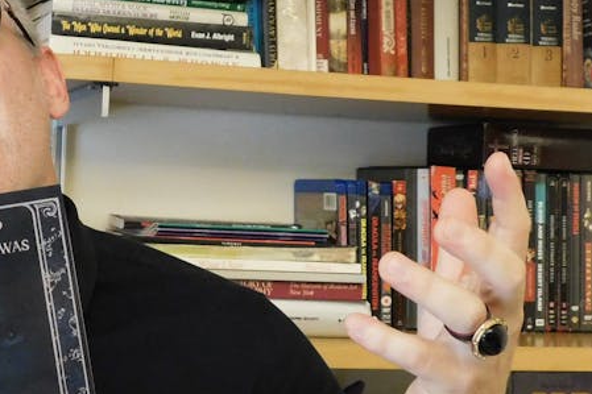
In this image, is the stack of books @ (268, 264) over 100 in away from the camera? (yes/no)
no
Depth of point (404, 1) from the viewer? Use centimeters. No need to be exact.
159 cm
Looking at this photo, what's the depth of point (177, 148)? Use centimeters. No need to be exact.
171 cm
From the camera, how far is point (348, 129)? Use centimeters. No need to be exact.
175 cm
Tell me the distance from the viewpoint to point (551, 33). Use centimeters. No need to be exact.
161 cm
